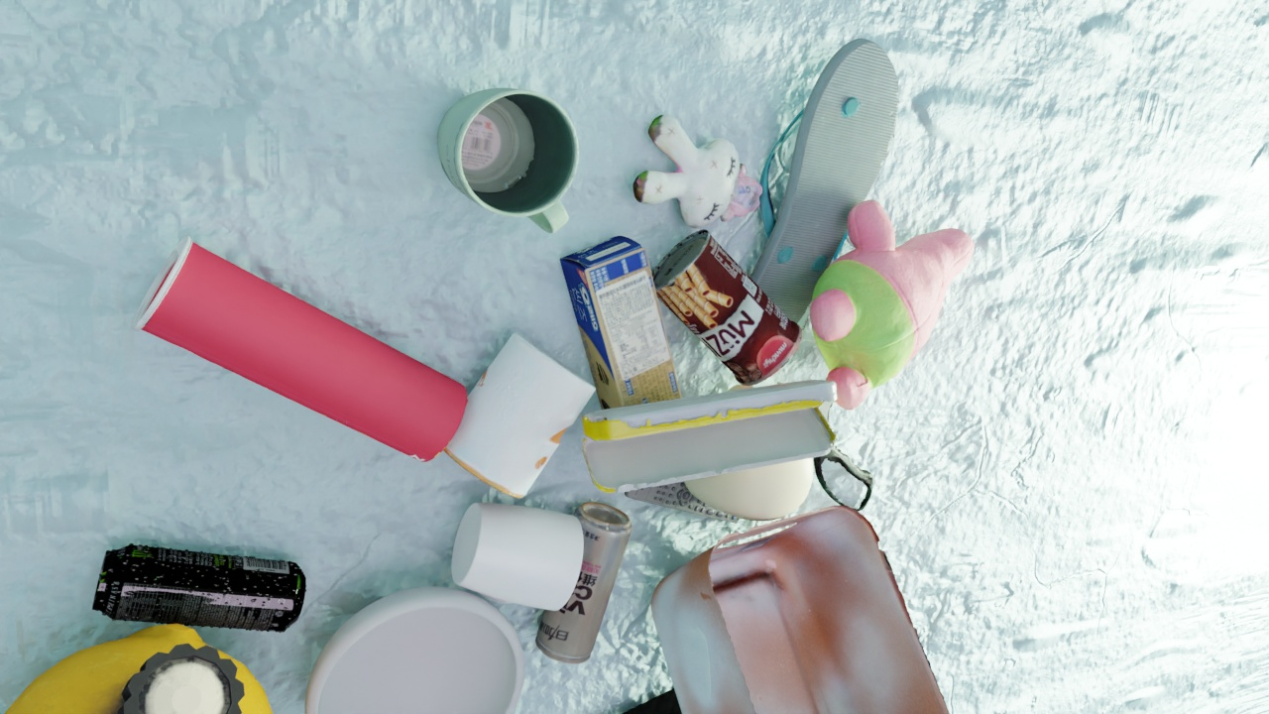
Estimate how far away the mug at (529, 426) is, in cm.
71.9
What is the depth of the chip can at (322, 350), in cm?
64.6
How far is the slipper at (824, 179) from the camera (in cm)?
80.1
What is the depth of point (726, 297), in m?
0.73
